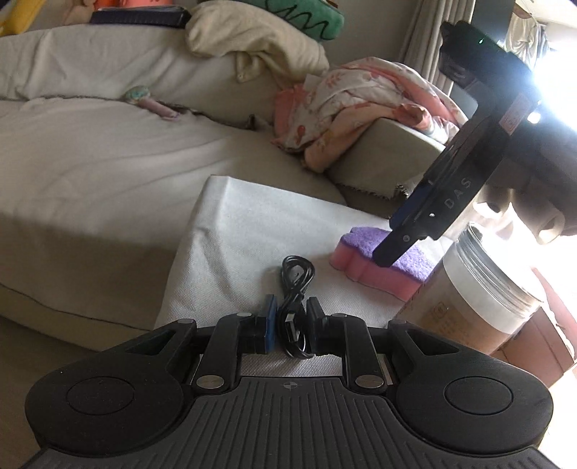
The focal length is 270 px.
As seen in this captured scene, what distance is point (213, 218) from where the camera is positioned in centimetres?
22.0

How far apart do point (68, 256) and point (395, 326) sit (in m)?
0.383

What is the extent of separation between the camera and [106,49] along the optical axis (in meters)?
0.537

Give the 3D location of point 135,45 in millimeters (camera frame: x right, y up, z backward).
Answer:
(-467, 587, -562)

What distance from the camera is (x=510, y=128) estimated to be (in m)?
0.101

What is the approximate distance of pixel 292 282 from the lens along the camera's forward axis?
181 mm

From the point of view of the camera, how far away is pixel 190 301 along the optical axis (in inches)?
5.89

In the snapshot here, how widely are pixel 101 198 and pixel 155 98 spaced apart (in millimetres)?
542

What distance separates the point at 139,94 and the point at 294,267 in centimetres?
75.1

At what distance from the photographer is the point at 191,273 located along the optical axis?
6.58 inches

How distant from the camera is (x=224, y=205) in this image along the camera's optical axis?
0.243m

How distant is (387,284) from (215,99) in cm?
74.0

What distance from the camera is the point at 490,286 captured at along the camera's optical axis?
9.9 cm

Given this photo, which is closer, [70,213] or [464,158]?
[464,158]

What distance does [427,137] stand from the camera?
1.302 feet

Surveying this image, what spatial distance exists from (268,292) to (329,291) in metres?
0.049

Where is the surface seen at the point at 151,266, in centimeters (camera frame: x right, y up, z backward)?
(-17.4, -3.4, -31.0)

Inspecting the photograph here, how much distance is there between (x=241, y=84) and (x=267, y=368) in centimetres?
79.3

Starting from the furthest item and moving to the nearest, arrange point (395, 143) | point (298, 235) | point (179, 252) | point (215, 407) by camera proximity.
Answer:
point (395, 143) → point (298, 235) → point (179, 252) → point (215, 407)

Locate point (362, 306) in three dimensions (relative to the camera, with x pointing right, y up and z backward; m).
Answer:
(0.056, -0.052, -0.199)

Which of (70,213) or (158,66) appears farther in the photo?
(158,66)

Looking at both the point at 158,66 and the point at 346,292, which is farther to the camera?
the point at 158,66

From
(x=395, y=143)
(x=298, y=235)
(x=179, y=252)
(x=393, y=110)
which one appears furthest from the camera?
(x=393, y=110)
